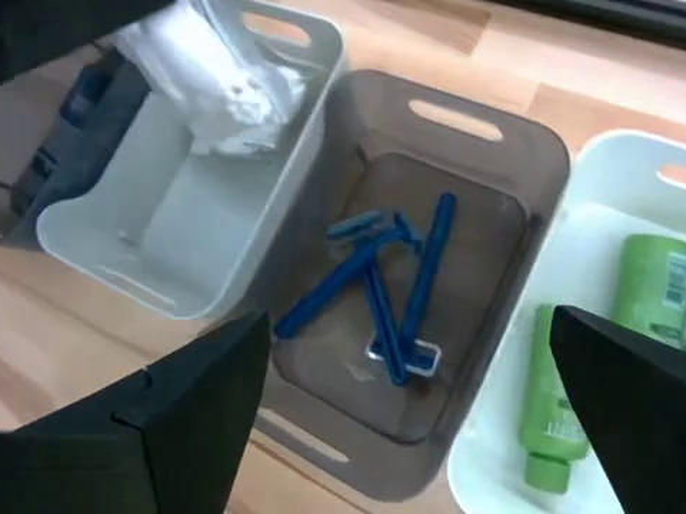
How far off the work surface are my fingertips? The tips are 19.0 cm up.
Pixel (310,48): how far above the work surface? Its height is 5.7 cm.
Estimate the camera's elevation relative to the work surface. The camera is at 30.1 cm.
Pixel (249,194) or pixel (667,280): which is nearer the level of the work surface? It's pixel (249,194).
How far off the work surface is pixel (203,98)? Its height is 8.0 cm.
